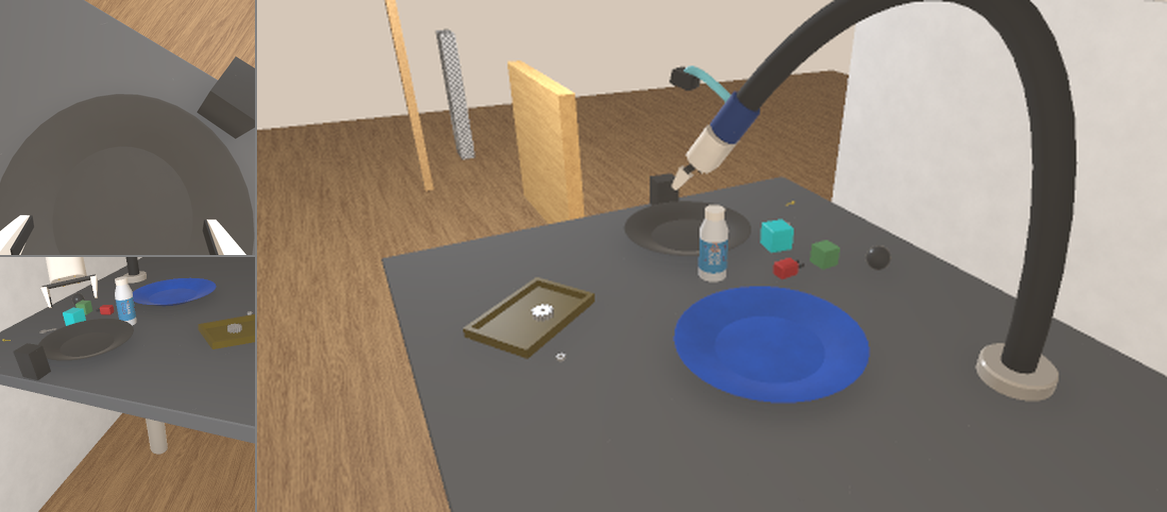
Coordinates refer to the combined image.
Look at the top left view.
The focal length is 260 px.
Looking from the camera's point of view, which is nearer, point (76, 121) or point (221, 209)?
point (221, 209)

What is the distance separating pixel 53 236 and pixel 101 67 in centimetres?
17.1

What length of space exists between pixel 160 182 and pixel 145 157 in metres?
0.03

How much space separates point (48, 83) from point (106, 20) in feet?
0.31

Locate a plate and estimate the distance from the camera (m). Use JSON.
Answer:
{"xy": [124, 182], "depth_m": 0.246}

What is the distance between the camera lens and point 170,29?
1.26m

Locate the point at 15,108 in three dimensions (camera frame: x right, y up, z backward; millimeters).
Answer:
(-116, 20, -276)

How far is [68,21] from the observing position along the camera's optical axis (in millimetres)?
296

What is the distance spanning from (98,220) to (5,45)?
0.694 ft

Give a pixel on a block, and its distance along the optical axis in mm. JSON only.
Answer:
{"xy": [240, 98], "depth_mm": 201}

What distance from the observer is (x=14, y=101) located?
0.28m

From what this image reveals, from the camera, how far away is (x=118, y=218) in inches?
9.41

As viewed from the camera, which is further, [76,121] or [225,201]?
[76,121]

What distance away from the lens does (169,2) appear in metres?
1.30

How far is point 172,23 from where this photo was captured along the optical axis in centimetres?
126.9

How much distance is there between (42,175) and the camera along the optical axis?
0.25 metres

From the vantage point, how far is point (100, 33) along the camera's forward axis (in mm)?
290

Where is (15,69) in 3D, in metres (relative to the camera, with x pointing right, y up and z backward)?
(-0.119, 0.062, -0.286)
